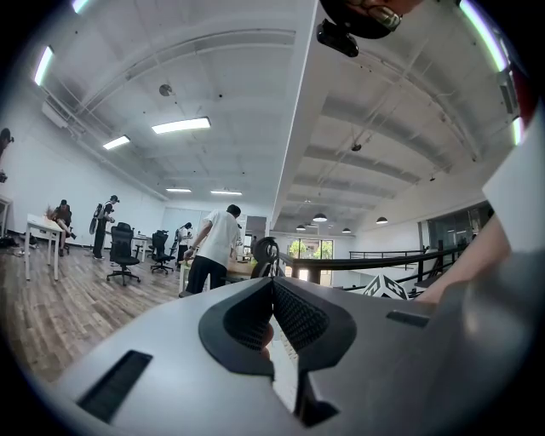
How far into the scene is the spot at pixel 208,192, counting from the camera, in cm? ~561.3 centimeters
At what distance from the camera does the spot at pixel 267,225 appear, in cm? ~562.7 centimeters
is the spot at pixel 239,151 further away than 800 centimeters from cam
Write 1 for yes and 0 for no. 0
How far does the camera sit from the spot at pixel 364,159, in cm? ~328.9 centimeters
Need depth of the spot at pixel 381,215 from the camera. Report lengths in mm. ~5412 millimeters
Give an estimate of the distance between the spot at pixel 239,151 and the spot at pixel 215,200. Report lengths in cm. ~287.9 centimeters
